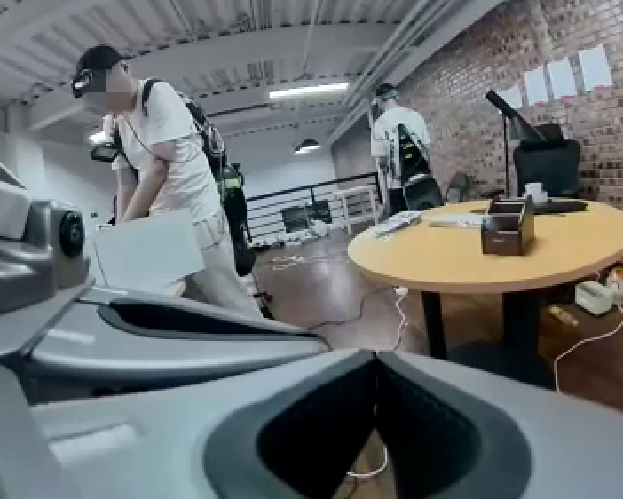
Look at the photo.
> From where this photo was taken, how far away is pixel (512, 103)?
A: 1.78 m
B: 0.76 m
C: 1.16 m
A: 1.78 m
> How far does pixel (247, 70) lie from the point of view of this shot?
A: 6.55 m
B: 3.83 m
B: 3.83 m
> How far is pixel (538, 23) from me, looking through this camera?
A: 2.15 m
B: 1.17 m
B: 1.17 m
